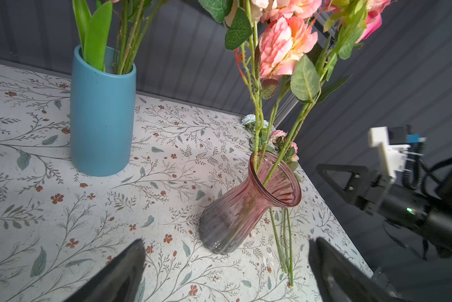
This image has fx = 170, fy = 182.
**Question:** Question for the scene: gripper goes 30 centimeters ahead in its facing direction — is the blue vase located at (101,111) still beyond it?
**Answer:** no

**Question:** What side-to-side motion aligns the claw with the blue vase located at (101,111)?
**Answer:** Something like 18.1 centimeters to the left.

